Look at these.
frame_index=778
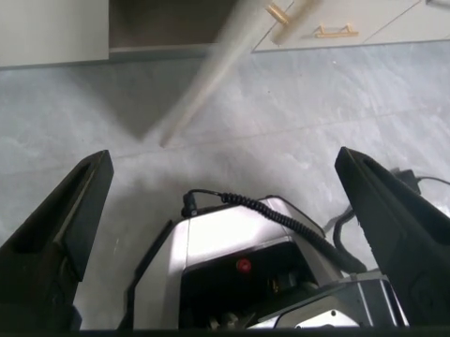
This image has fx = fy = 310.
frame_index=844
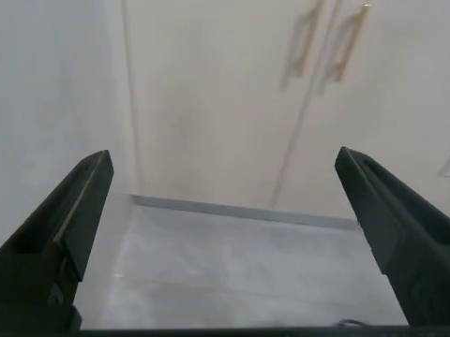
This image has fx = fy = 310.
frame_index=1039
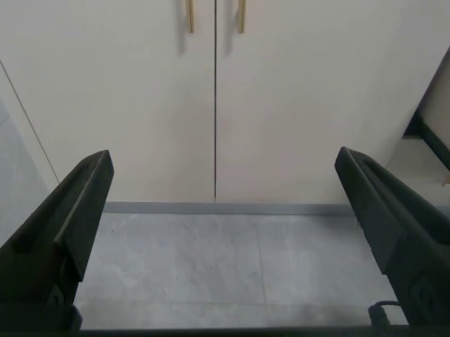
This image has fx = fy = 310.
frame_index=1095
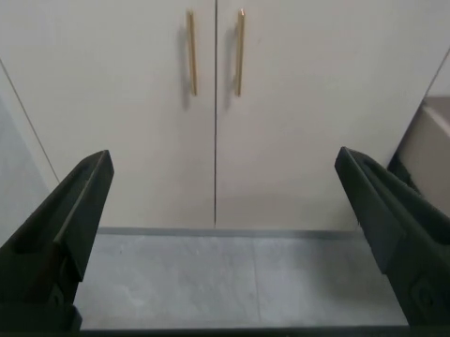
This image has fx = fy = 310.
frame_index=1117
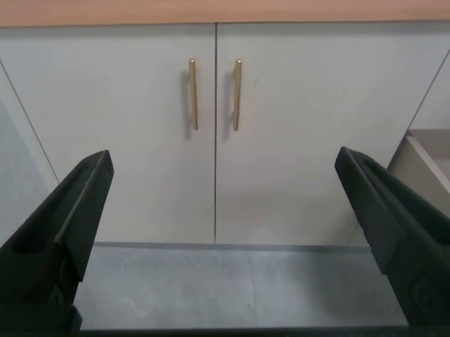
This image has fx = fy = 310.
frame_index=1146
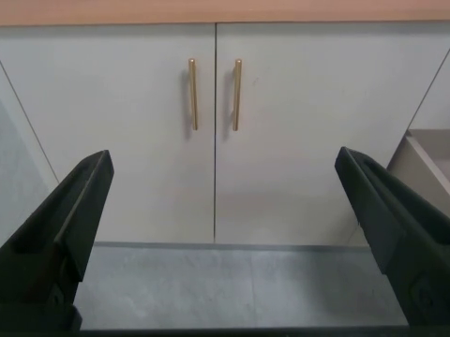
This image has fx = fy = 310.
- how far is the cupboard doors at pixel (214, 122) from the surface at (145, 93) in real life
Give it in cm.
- 15.1 centimetres.
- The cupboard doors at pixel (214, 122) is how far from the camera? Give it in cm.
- 63.3 centimetres.
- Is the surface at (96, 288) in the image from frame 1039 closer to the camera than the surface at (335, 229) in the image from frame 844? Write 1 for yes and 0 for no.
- 1
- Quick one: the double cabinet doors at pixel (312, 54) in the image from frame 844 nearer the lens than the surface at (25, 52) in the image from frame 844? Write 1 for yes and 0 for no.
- 0
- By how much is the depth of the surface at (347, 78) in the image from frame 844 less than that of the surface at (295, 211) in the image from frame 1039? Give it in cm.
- 23.8 centimetres.
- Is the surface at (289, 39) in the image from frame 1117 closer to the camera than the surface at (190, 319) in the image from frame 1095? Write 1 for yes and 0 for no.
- 1
